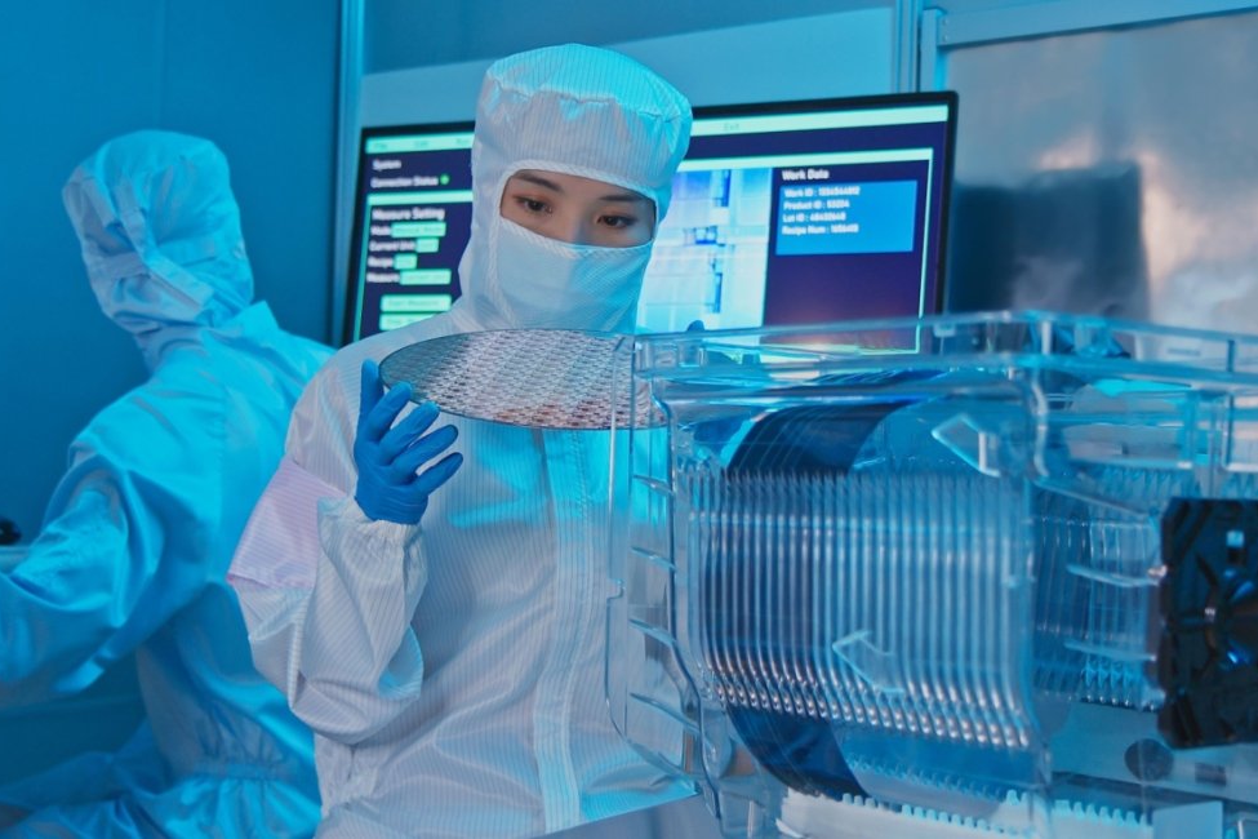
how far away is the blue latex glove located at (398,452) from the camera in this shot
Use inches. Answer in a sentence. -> The blue latex glove located at (398,452) sits 79.1 inches from the camera.
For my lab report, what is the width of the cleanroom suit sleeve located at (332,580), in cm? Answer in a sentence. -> The true width of the cleanroom suit sleeve located at (332,580) is 16.1 centimetres.
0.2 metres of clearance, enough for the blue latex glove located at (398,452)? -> Yes
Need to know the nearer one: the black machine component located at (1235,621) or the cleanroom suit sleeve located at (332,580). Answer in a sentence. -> Of the black machine component located at (1235,621) and the cleanroom suit sleeve located at (332,580), the lower depth value goes to the black machine component.
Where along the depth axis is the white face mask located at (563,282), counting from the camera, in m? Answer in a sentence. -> The camera sees the white face mask located at (563,282) at a depth of 2.272 metres.
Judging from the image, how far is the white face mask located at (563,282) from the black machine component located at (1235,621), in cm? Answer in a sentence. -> The real-world distance between the white face mask located at (563,282) and the black machine component located at (1235,621) is approximately 89.5 centimetres.
